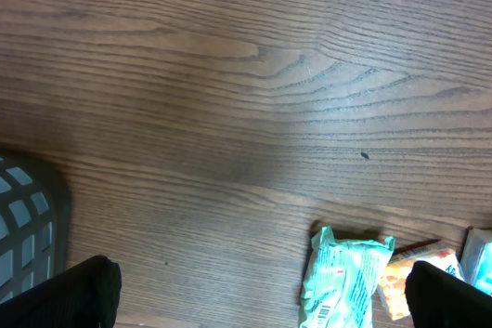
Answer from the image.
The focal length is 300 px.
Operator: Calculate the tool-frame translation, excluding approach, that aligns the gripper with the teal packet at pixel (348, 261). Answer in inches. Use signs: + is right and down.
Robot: (3.1, 4.7)
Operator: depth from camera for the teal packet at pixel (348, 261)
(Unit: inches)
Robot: 10.6
